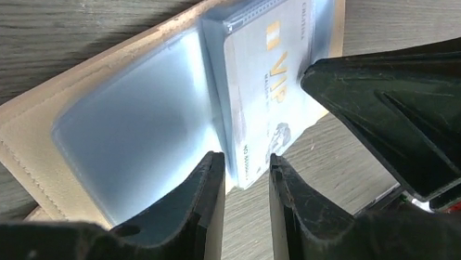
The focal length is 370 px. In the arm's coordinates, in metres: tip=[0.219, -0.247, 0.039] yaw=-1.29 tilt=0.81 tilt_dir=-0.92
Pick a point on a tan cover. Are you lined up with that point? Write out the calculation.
Tan cover: pixel (15, 131)
Where the gripper would land if it went straight down: (220, 142)
Error right in the picture ≈ -0.067 m
Error up in the picture ≈ 0.038 m
Picture right, in the arm's axes = (cos(yaw), sin(yaw)) = (cos(-1.29), sin(-1.29)) = (0.277, -0.961)
Picture up, in the arm's axes = (-sin(yaw), cos(yaw)) = (0.961, 0.277)
Move = error right × picture right + error up × picture up = -0.067 × (0.277, -0.961) + 0.038 × (0.961, 0.277) = (0.018, 0.075) m
New position = tip + move = (0.219, -0.247) + (0.018, 0.075) = (0.237, -0.172) m
Distance to move = √(0.018² + 0.075²) = 0.077 m
Lined up (within 0.02 m)? 0.077 ≥ 0.02, so no
